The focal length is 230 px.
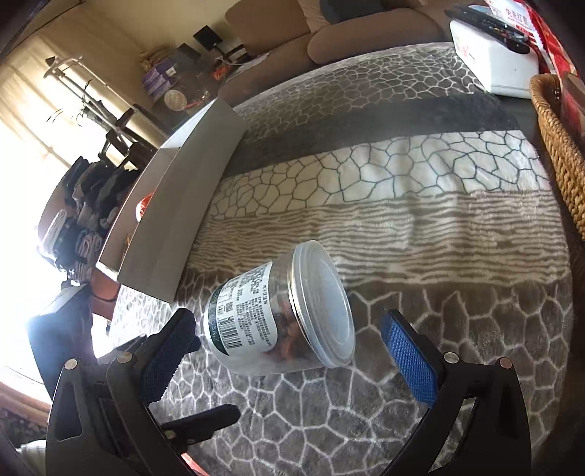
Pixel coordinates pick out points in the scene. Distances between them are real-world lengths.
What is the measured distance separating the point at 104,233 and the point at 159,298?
3.082 feet

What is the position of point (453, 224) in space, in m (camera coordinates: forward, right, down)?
(0.154, 0.143, -0.016)

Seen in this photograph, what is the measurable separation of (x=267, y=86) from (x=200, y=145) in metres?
0.886

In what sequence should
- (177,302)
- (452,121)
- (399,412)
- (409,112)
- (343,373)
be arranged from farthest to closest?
1. (177,302)
2. (409,112)
3. (452,121)
4. (343,373)
5. (399,412)

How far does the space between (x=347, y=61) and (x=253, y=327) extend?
2.003 feet

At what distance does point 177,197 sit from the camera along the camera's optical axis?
320mm

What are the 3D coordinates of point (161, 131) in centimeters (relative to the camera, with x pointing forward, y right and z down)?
(122.6, -86.1, -75.7)

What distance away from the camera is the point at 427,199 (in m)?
0.179

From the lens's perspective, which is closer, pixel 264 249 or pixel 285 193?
pixel 264 249

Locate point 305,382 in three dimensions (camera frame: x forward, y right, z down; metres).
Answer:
(0.163, 0.015, 0.118)

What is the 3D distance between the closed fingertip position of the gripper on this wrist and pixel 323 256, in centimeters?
4.0

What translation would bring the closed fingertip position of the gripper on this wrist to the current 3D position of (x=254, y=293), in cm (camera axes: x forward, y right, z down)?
(0.0, -2.1, -0.7)

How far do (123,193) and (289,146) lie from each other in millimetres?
1083

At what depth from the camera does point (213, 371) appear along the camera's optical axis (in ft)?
0.711

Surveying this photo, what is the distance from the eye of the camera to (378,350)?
0.481ft

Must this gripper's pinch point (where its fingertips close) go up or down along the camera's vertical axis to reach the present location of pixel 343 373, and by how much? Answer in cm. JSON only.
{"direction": "down", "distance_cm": 6.6}

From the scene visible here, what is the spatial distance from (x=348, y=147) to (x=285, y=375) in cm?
27.2

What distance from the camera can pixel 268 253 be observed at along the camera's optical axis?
255 millimetres

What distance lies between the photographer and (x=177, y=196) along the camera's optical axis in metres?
0.319

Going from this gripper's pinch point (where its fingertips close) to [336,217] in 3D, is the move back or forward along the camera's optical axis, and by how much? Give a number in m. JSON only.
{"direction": "forward", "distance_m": 0.098}

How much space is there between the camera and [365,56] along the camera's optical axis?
0.390 m

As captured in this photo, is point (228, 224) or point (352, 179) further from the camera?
point (228, 224)

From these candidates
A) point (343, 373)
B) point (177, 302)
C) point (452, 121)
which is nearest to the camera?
point (343, 373)

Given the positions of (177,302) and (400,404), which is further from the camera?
(177,302)

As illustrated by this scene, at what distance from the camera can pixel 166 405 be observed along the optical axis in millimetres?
226

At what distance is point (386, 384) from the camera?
0.130 metres

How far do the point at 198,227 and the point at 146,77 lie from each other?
2083 mm
